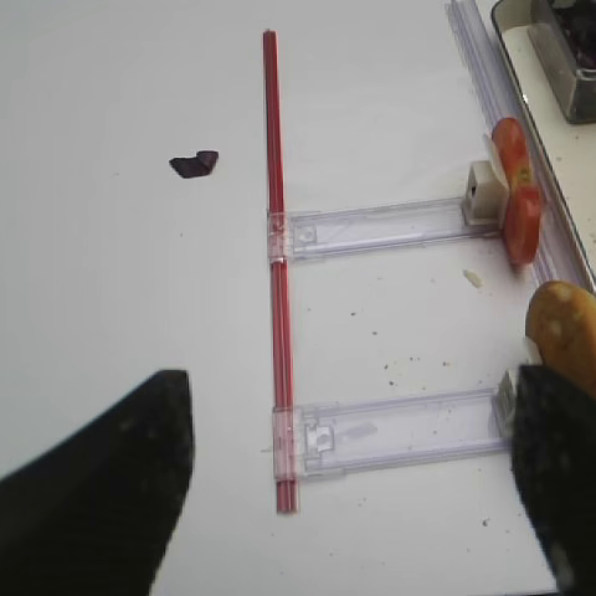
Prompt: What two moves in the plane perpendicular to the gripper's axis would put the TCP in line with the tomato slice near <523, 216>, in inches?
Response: right 3.9 inches and down 1.1 inches

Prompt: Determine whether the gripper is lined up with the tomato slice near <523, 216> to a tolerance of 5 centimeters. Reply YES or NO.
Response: NO

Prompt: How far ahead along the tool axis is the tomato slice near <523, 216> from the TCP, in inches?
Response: about 9.0 inches

